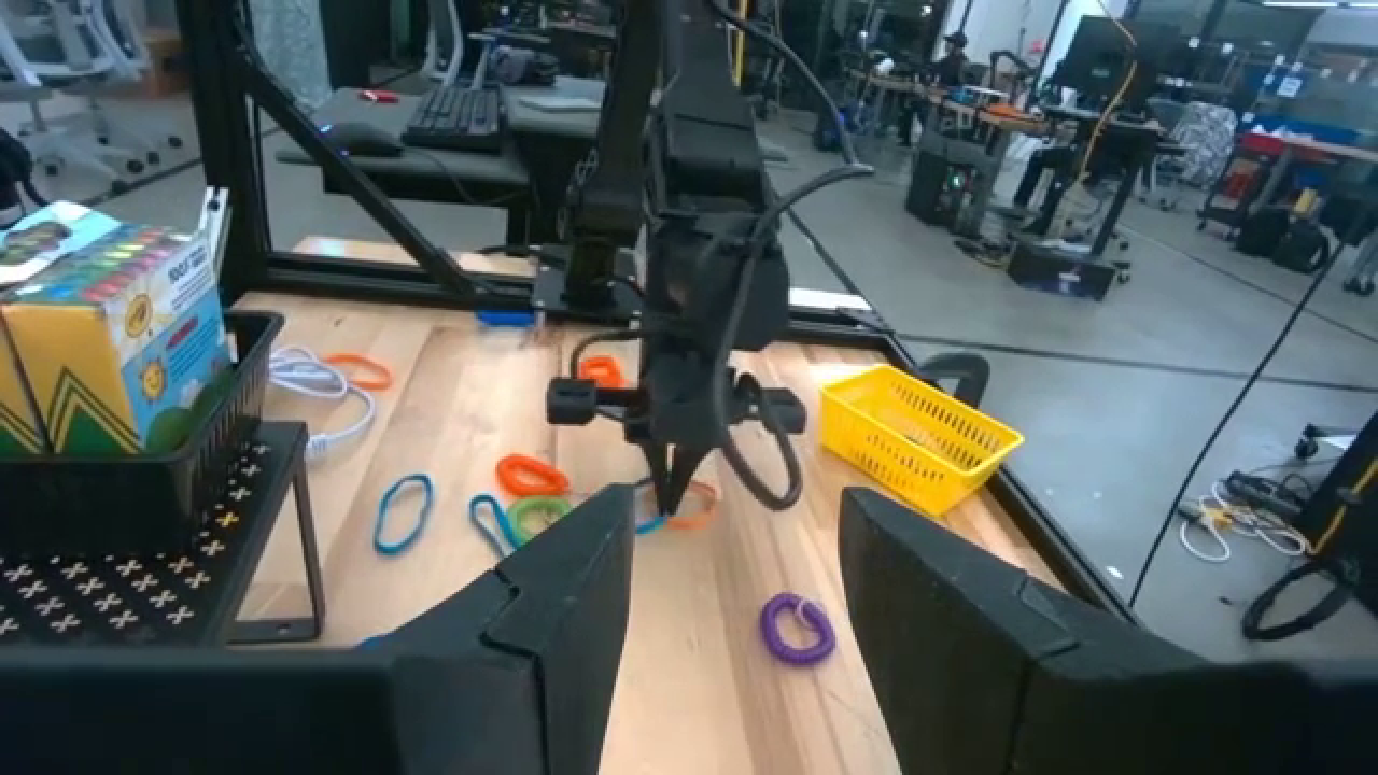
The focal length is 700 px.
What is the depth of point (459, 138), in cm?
110.8
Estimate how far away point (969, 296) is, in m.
3.758
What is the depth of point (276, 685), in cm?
3.4
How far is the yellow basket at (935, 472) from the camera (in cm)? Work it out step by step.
True size ≈ 14.8 cm
Edges: (823, 393), (984, 479)
Apparent size = √((984 − 823)² + (479 − 393)²) = 183 px
Depth = focal length × true size / apparent size = 700 × 14.8 / 183 = 56.6 cm
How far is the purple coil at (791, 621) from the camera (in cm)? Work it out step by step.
True size ≈ 5.2 cm
Edges: (778, 595), (813, 664)
Apparent size = √((813 − 778)² + (664 − 595)²) = 77 px
Depth = focal length × true size / apparent size = 700 × 5.2 / 77 = 47.3 cm
